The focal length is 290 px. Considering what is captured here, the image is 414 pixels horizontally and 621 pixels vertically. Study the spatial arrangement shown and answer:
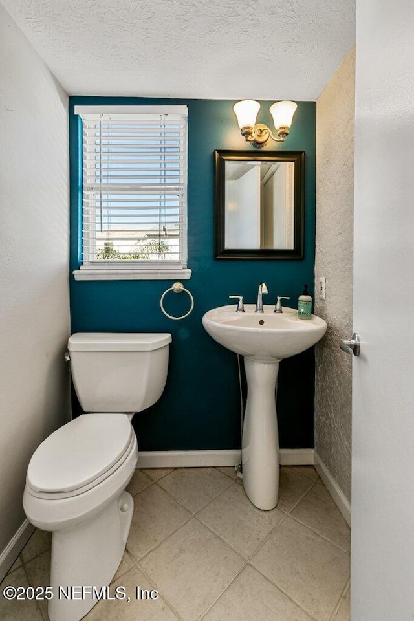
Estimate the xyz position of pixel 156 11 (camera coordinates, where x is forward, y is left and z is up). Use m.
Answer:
(1.06, 0.19, 1.11)

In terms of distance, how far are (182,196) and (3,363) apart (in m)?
1.19

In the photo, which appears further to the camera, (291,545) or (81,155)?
(81,155)

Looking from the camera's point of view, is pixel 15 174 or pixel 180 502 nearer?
pixel 15 174

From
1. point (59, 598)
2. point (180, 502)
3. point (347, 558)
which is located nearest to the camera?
point (59, 598)

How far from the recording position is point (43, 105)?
1.32m

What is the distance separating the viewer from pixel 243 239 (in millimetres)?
1606

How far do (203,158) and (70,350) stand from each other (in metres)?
1.24

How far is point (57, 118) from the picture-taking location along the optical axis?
145 centimetres

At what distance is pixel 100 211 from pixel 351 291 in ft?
4.57

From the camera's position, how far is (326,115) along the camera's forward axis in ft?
4.82

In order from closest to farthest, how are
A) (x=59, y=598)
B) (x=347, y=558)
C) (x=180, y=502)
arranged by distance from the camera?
(x=59, y=598) < (x=347, y=558) < (x=180, y=502)

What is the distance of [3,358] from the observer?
1093mm

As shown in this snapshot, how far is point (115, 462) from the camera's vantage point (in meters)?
1.03

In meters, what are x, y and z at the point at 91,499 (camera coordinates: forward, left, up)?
(0.93, 0.37, -0.61)

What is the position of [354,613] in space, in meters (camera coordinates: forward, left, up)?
(0.74, -0.38, -0.79)

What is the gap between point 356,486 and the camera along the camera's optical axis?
2.45 ft

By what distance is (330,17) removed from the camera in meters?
1.08

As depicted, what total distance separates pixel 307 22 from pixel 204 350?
4.96 ft

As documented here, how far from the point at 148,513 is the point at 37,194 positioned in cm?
157

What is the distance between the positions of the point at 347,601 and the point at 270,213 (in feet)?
5.50

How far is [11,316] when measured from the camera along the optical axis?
114cm

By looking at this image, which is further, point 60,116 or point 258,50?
point 60,116
